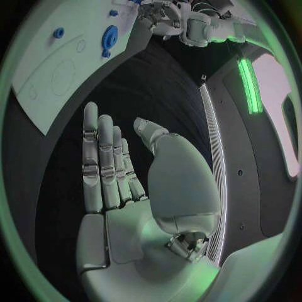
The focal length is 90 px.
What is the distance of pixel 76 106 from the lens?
200mm

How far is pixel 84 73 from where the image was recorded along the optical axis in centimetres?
15.1

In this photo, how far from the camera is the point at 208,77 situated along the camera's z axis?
2.007 metres
